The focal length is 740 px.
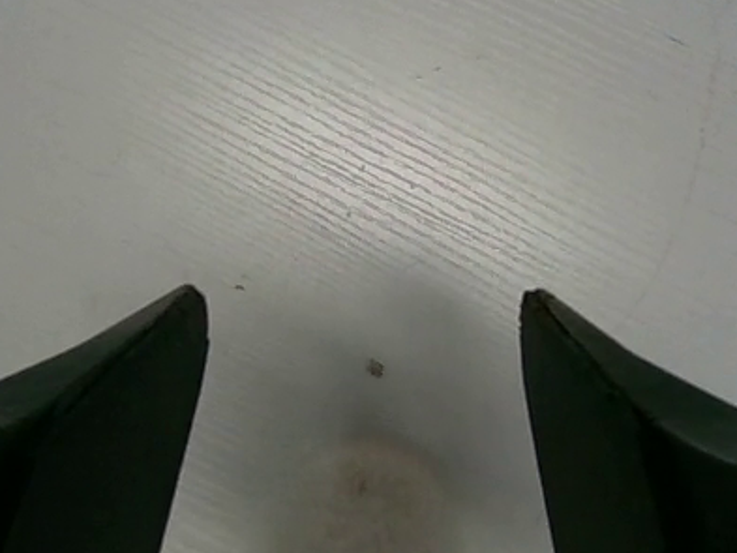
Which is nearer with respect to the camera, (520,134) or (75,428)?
(75,428)

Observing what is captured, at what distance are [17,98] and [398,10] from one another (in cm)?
14.1

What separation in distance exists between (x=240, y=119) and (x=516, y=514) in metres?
0.170

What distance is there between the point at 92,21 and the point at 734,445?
0.843 ft

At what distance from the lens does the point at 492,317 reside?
0.258 meters

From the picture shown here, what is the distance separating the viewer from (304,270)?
261mm

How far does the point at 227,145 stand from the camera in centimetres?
26.1

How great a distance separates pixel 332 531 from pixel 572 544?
15.1 centimetres

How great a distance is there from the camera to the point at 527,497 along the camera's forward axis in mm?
260

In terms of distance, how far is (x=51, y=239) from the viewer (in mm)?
266

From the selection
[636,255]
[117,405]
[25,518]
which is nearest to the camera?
[25,518]

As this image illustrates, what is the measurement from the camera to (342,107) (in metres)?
0.258

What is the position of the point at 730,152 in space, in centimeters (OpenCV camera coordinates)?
(12.8, -4.4, 25.2)

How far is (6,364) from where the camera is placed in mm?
268

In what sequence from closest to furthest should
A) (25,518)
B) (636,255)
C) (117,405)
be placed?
(25,518)
(117,405)
(636,255)

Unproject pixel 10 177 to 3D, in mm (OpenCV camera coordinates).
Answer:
(-129, -36, 266)

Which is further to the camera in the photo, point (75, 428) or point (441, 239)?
point (441, 239)

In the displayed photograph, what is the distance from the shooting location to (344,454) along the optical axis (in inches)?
10.34

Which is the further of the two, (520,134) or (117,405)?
(520,134)

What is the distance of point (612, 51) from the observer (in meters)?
0.253

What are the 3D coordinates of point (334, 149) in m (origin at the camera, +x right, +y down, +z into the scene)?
(-0.012, -0.045, 0.259)

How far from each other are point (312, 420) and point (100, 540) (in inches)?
6.09

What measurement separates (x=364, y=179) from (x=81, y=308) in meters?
0.111
